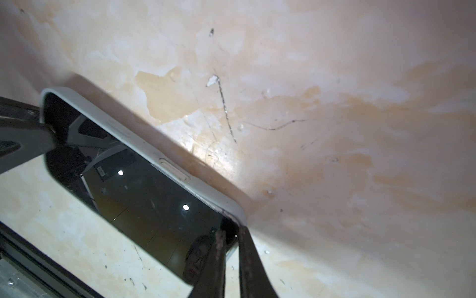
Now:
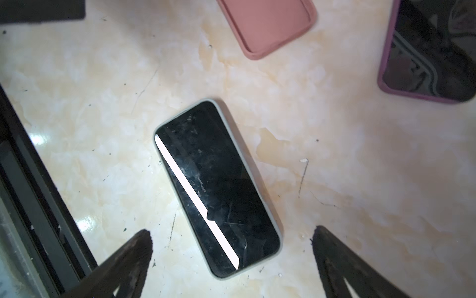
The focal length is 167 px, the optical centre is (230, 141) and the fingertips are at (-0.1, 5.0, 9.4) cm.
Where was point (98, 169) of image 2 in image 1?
[53, 224]
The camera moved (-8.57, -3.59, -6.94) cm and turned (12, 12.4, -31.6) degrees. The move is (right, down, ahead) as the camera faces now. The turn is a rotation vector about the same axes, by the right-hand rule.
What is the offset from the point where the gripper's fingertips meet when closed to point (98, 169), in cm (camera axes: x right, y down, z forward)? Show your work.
In image 1: (53, 224)
Lens distortion: small
Without the rotation = (53, 224) rotated by (-12, -12.4, 31.6) degrees = (-113, 136)
Parallax in x = -113 - 98 = -211 px
Pixels from centre = -113 - 230 = -343 px
Depth = (focal length * move right - pixels from centre * move ahead) / parallax = (167 * (-8.57) - (-343) * (-6.94)) / (-211) = (-1431.19 - 2380.42) / (-211) = -3811.61 / (-211) = 18.1 cm
Right of the camera ~ -14.3 cm
Down from the camera ~ 2.8 cm
From the fingertips = (right, down, depth) - fingertips = (-14.3, 2.8, 18.1) - (-0.1, 5.0, 9.4) = (-14.2, -2.2, 8.7) cm
Between the fingers? no
